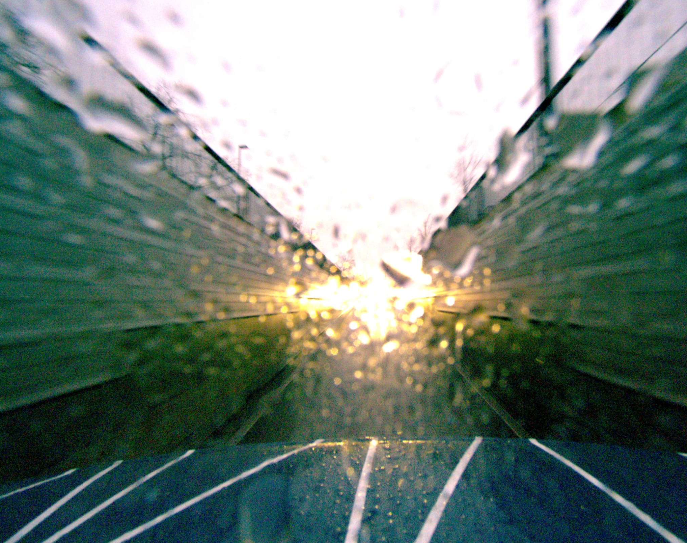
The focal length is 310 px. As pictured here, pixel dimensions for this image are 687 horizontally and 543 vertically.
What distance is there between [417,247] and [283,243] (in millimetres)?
24303

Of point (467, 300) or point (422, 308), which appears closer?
point (467, 300)

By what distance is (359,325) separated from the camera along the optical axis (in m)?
11.8

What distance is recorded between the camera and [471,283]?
6510 millimetres

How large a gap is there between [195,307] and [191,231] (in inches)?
44.8

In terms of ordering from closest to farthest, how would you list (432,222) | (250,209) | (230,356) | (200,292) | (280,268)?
(200,292)
(230,356)
(250,209)
(280,268)
(432,222)

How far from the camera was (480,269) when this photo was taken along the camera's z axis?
19.5 feet

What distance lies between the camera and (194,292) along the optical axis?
489 cm

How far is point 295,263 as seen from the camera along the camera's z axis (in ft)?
34.9

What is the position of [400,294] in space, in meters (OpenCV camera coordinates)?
(5.29, 2.08, 27.41)

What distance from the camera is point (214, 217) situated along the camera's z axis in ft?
18.5

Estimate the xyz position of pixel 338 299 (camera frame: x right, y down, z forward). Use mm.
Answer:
(-253, 2017, 21711)

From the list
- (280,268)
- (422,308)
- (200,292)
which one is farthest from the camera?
(422,308)

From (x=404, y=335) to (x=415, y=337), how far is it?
0.46m

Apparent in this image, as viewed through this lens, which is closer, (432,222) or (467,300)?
(467,300)

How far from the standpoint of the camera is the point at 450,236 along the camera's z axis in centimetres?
935

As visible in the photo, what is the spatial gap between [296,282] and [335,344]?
316cm

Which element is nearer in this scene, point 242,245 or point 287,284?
point 242,245

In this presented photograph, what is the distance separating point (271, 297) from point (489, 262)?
541 cm

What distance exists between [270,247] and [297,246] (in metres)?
3.36

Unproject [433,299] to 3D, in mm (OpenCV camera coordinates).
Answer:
(3583, 1101, 11747)

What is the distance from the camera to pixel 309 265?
13097 mm

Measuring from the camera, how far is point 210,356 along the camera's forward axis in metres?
5.20
